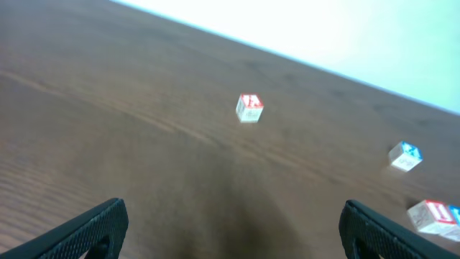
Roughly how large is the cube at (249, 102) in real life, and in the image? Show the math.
Real size ≈ 4.3 cm
Endpoints: (249, 93), (249, 121)
Apparent size = 121 - 93 = 28 px
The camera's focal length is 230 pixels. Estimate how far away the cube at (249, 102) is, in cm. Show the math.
Distance from the camera = focal length × real size / apparent size = 230 × 4.3 / 28 = 35.3 cm
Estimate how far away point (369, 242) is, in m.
0.076
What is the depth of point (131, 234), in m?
0.217
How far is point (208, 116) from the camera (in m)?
0.354
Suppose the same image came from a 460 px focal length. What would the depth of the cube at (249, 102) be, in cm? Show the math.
Distance from the camera = focal length × real size / apparent size = 460 × 4.3 / 28 = 70.6 cm
